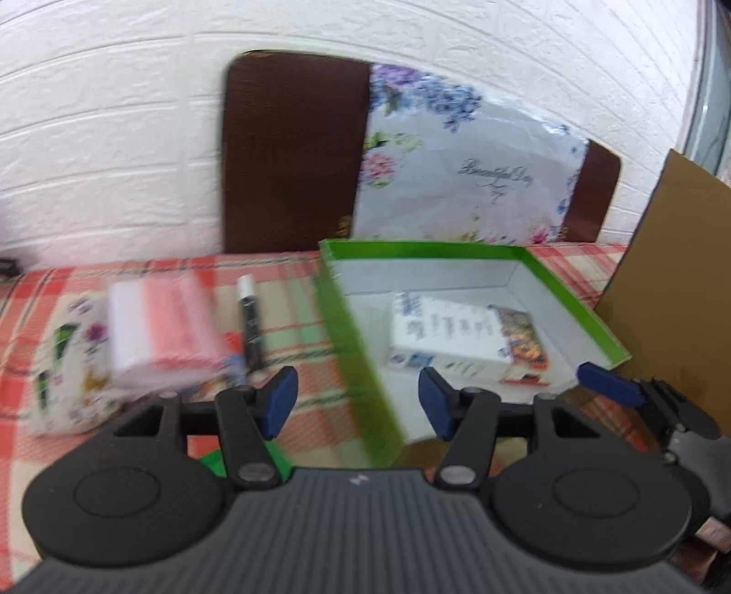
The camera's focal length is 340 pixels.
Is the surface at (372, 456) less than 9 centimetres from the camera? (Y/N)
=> N
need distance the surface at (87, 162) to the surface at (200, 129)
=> 145 millimetres
